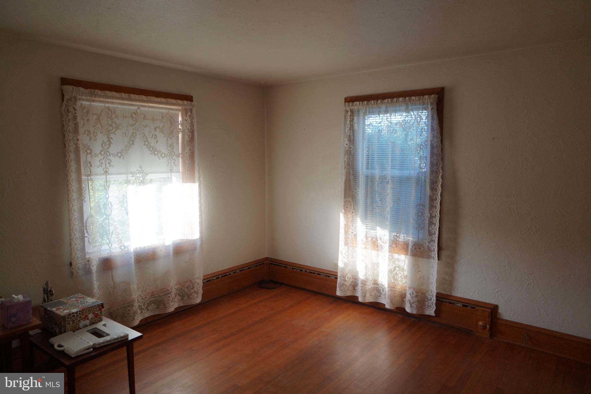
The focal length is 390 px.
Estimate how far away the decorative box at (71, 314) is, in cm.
266.2
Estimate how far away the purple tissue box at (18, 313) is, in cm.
220.8
